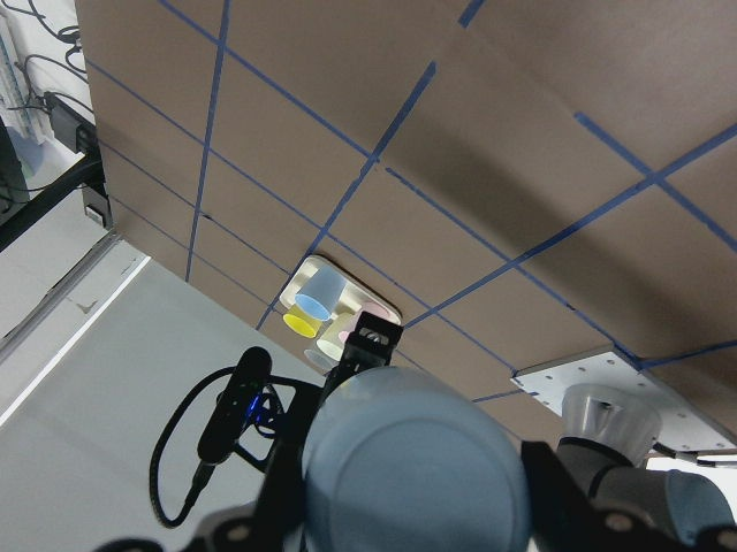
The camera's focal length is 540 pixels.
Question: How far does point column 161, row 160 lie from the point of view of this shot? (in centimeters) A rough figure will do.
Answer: 101

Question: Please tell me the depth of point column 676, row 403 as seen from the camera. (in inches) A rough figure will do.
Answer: 31

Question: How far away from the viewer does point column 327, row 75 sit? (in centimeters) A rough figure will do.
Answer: 63

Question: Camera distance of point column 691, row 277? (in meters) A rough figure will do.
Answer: 0.60

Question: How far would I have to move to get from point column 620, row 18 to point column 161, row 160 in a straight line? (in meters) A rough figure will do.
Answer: 0.83

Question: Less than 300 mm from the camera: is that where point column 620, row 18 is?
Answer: No.

